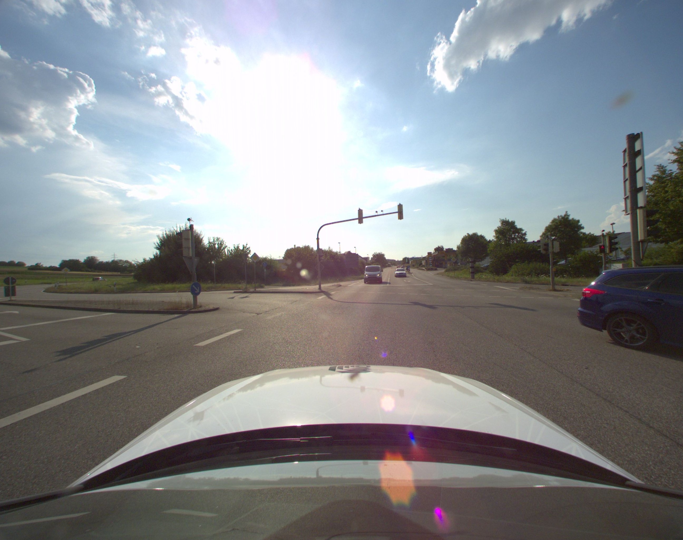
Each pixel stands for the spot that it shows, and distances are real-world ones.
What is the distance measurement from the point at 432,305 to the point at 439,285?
38.7ft

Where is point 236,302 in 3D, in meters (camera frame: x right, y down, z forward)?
(-5.80, 1.76, 13.45)

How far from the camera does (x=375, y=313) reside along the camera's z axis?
28.9 ft

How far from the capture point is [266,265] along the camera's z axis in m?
33.1

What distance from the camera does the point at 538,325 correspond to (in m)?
6.47

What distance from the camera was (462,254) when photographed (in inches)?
2159

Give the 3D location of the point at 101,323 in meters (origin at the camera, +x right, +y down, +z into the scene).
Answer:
(-8.21, 1.84, 8.57)

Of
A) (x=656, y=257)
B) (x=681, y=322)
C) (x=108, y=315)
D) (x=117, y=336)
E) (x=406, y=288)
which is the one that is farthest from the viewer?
(x=656, y=257)

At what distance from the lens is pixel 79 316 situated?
10.6m

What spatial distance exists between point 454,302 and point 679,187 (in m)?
14.4

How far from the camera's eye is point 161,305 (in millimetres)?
12240

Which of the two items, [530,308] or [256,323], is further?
[530,308]

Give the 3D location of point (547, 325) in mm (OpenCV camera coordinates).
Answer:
(5149, 1432, 6527)

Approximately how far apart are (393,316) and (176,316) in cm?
802

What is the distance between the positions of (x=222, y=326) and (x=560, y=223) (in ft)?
150

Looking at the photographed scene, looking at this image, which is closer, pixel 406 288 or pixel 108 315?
pixel 108 315

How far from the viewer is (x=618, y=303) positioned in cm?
479

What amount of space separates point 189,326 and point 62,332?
3495 millimetres

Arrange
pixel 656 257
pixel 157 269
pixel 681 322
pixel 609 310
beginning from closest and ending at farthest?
1. pixel 681 322
2. pixel 609 310
3. pixel 656 257
4. pixel 157 269

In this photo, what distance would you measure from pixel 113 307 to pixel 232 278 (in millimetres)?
23949

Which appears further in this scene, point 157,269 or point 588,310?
point 157,269

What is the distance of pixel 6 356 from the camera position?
206 inches

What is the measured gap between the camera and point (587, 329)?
540 centimetres
